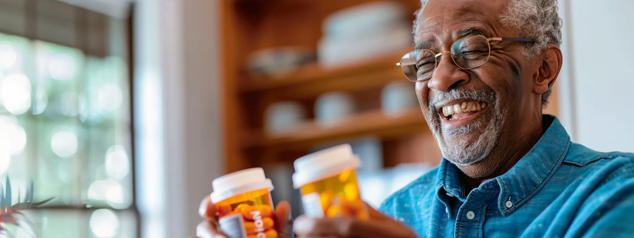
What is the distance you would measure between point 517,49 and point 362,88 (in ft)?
5.39

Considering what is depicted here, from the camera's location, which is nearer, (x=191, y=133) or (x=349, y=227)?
(x=349, y=227)

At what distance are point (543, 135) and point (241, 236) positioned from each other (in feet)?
1.81

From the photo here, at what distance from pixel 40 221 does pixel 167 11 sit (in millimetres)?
1020

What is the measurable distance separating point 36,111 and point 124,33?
57 cm

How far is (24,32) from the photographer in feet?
6.88

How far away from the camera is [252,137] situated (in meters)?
2.72

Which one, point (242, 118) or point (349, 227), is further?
point (242, 118)

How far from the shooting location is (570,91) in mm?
1360

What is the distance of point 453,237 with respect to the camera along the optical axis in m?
1.02

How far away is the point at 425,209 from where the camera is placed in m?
1.15

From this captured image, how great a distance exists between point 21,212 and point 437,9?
4.25ft

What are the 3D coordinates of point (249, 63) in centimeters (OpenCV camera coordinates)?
(-32, -26, 275)

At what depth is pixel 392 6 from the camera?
2.32 meters

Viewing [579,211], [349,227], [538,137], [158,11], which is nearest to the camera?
[349,227]

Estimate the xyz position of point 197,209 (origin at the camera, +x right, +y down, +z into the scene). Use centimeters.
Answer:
(-52, 40, 257)

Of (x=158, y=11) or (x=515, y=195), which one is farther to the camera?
(x=158, y=11)

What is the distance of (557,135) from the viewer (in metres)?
1.02

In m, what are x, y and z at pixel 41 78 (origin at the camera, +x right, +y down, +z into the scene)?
(-1.01, -0.15, 2.13)

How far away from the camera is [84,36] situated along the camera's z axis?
7.75 feet

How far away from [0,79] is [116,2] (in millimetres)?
663

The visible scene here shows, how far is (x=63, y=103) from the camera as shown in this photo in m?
2.22

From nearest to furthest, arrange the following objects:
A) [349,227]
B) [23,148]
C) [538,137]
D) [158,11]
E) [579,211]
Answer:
[349,227], [579,211], [538,137], [23,148], [158,11]
